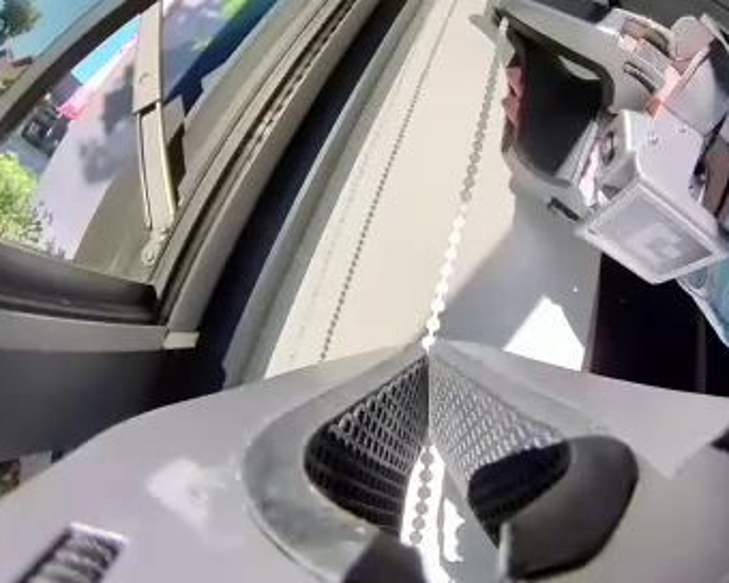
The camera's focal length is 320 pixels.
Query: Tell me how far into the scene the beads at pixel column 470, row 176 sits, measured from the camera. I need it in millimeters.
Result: 254 millimeters
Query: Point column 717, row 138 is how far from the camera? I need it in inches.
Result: 3 inches
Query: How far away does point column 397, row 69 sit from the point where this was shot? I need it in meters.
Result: 0.27 meters
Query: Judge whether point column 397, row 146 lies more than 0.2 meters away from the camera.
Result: yep
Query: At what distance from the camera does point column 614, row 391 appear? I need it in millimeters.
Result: 68 millimeters
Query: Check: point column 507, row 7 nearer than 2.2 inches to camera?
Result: nope
